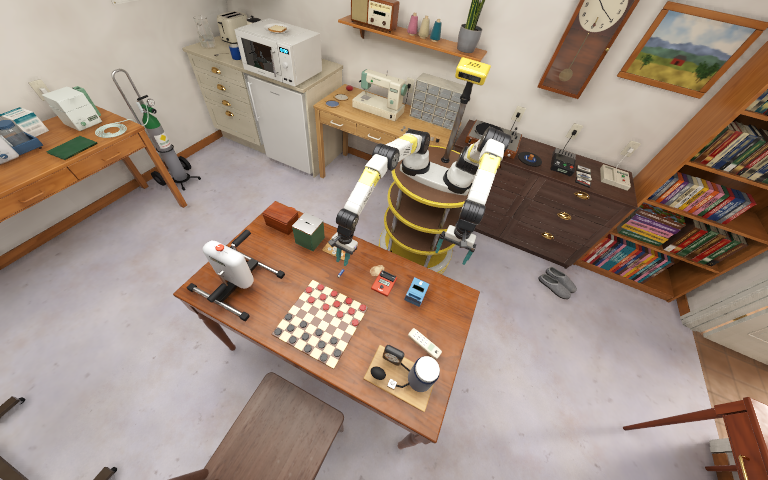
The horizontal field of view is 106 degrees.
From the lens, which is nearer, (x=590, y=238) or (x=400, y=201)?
(x=400, y=201)

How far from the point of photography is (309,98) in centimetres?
239.4

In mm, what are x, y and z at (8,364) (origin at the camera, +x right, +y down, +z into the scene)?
(-2178, 722, 1687)

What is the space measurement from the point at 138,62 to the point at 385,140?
203.4cm

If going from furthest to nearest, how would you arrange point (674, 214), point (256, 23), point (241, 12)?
point (241, 12) > point (256, 23) > point (674, 214)

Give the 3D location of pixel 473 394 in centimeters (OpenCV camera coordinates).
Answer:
(57.0, 98.5, 185.4)

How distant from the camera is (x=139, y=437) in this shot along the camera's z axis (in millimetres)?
1544

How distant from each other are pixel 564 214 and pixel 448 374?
1.68 m

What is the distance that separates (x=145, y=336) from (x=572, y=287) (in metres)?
3.14

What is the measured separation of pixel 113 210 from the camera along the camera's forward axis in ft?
8.07

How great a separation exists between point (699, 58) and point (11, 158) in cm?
398.7

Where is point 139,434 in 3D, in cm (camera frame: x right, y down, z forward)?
(-130.4, 103.7, 155.2)

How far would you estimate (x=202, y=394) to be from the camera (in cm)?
169.6

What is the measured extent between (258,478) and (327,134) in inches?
103.84

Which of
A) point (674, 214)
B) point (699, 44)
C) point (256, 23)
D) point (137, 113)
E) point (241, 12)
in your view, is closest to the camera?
point (699, 44)

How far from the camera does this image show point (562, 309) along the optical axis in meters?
2.32

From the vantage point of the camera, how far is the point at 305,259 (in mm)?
1468

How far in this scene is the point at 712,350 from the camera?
223.4 centimetres

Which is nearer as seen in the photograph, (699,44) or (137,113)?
(699,44)

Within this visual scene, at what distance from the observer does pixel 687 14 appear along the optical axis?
1597 mm

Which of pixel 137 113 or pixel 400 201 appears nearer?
pixel 400 201

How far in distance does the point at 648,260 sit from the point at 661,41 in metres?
1.53

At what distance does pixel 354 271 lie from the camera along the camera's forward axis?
1455 mm
